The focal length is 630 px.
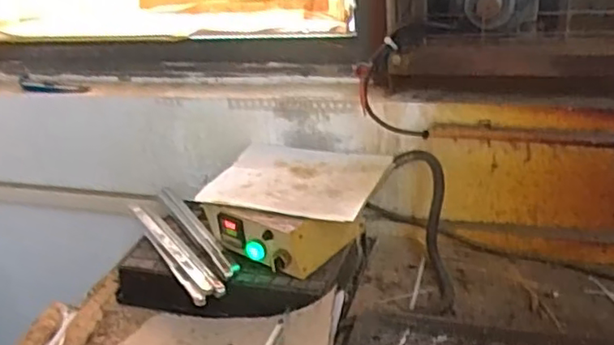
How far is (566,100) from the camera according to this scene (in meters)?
0.915

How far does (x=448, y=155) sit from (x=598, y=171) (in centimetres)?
21.6

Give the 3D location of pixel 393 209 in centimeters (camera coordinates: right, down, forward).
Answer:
(14.9, 6.4, 109.5)

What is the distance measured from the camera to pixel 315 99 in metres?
1.057

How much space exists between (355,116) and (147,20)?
1.433 ft

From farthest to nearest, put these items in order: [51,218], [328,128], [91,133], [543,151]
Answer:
[51,218] > [91,133] > [328,128] > [543,151]

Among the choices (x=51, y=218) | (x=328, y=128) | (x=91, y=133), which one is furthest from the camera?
(x=51, y=218)

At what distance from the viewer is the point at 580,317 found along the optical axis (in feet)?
2.832

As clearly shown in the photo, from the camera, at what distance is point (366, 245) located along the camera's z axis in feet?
3.461

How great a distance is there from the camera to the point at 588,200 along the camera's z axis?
0.968 m

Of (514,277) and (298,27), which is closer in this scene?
(514,277)

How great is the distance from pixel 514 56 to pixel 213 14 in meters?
0.525

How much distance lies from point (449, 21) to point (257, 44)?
12.94 inches

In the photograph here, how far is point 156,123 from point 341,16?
39.9cm

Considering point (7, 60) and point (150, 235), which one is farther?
point (7, 60)

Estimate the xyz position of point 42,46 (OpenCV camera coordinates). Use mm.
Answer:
(-525, -250, 1264)

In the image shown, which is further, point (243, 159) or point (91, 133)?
point (91, 133)

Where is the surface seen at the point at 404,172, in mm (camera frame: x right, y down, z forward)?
(162, 0, 1064)

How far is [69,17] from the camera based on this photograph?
1.284 meters

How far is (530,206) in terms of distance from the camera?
3.311 feet

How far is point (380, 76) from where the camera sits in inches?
40.75

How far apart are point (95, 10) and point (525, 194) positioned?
2.856 feet

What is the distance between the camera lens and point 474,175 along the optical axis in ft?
3.324
